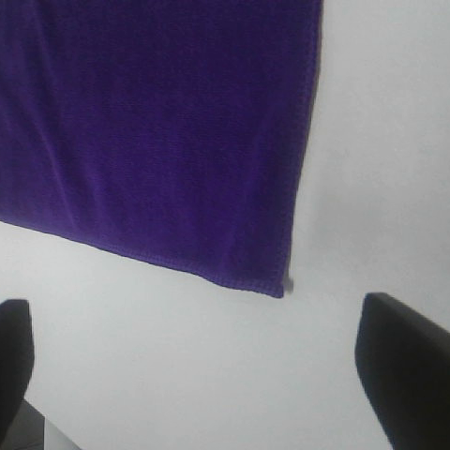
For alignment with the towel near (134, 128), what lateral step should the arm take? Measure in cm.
From here, 2.8 centimeters left.

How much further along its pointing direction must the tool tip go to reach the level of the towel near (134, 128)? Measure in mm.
Approx. 146 millimeters.

